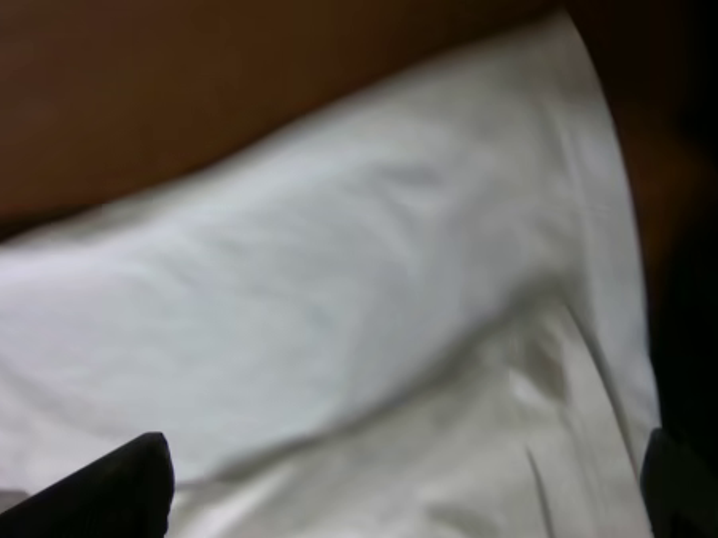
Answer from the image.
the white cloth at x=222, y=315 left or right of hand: left
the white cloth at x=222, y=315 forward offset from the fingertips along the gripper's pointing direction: 15.7 cm
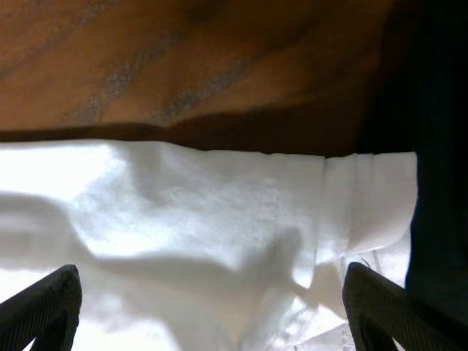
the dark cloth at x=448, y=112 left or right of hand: right
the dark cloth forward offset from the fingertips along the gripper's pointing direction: 4.3 cm
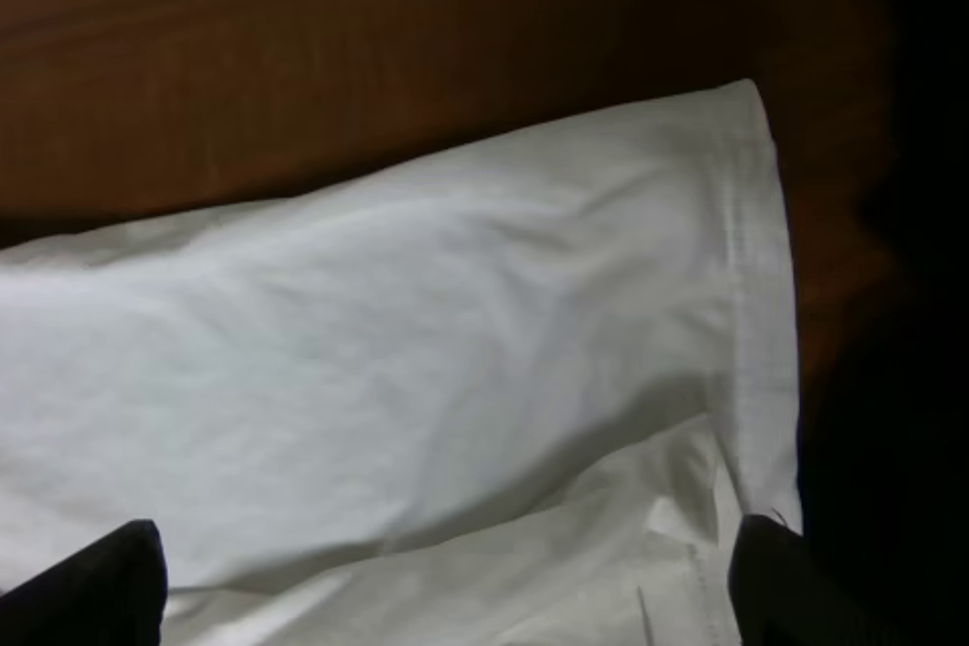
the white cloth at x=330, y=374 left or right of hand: left
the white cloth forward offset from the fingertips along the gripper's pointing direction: 15.0 cm
